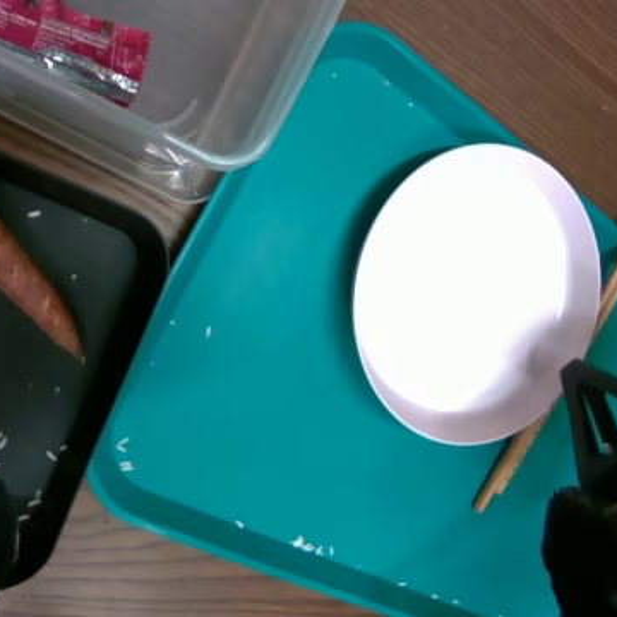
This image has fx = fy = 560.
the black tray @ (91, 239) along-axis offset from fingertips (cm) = 19.7
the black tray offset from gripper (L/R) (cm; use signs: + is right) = -9.6
